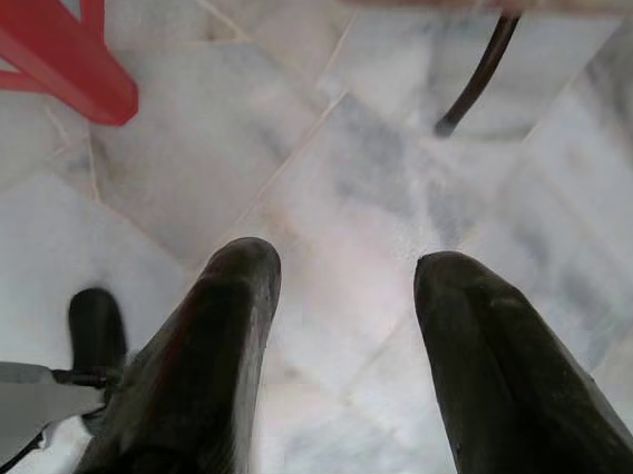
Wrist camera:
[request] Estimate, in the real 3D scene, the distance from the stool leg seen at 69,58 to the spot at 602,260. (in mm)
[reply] roughly 773 millimeters
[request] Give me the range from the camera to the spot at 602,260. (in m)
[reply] I'd estimate 0.689 meters.
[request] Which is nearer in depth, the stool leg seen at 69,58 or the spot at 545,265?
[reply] Pretty sure it's the stool leg seen at 69,58.
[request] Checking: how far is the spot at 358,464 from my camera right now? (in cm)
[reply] It's about 65.6 centimeters away.
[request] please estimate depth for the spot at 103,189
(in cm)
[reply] The depth is 62.9 centimeters.
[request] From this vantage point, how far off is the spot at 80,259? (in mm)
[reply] It's 626 millimeters away.
